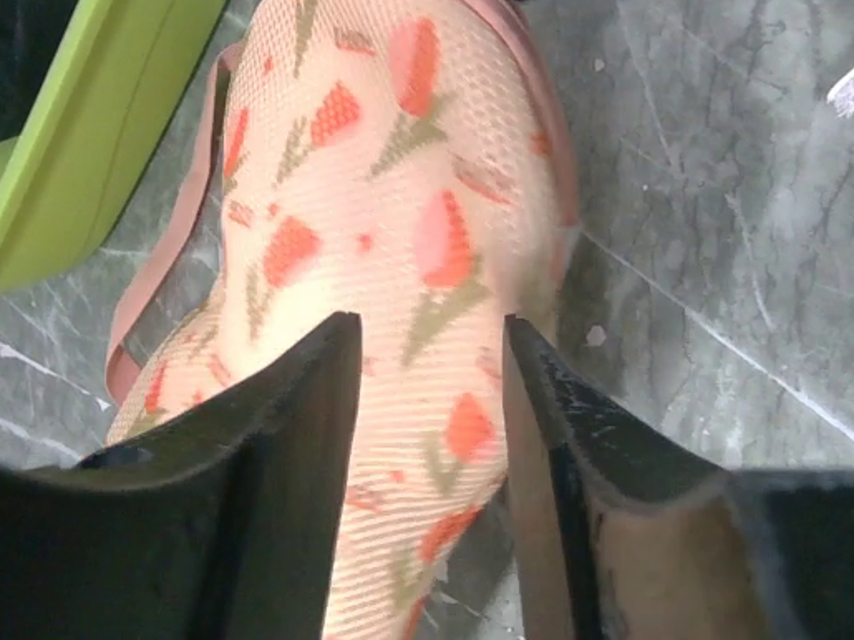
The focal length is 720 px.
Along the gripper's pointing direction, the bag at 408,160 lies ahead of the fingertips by 2.5 in.
